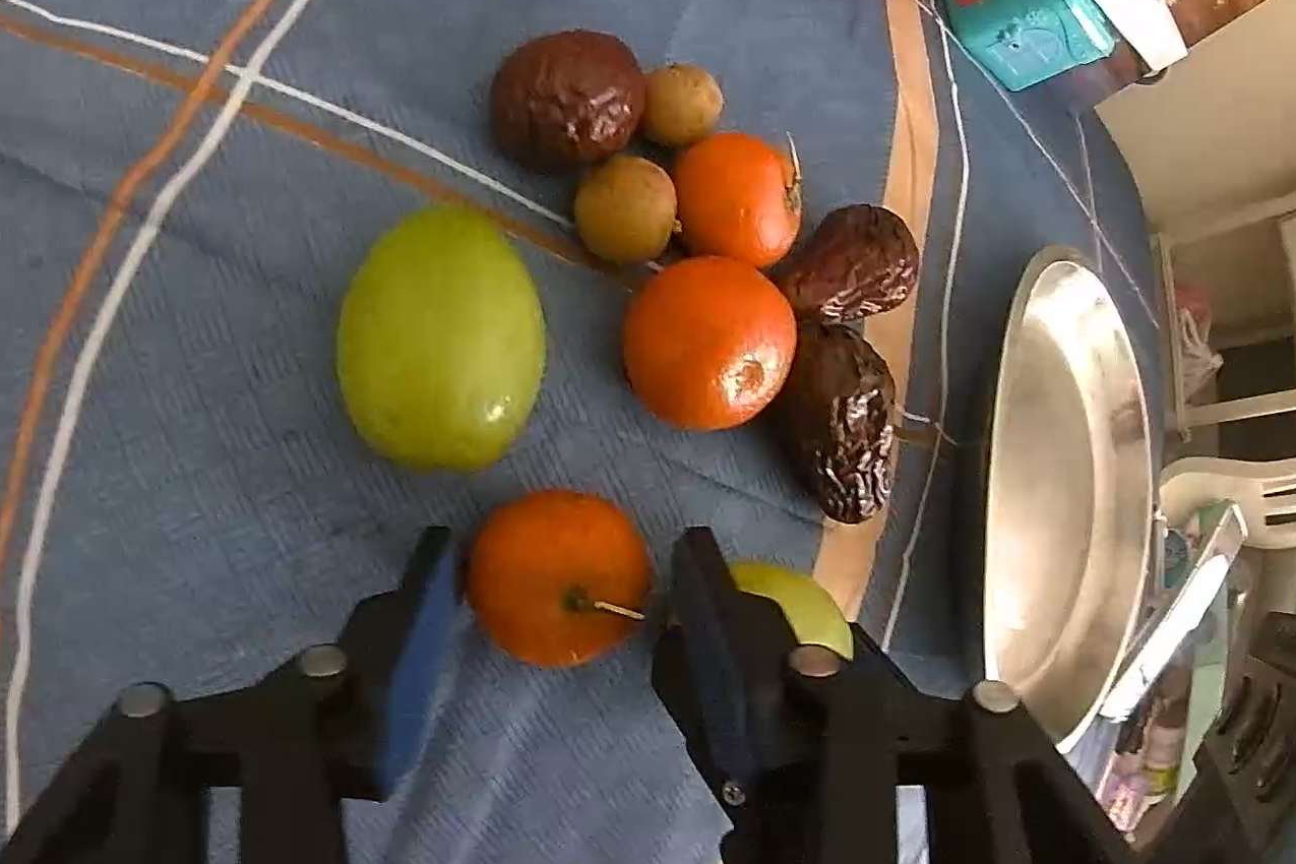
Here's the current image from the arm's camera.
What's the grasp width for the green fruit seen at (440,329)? It measures about 36 mm.
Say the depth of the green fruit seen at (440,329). I'd say 100 mm.
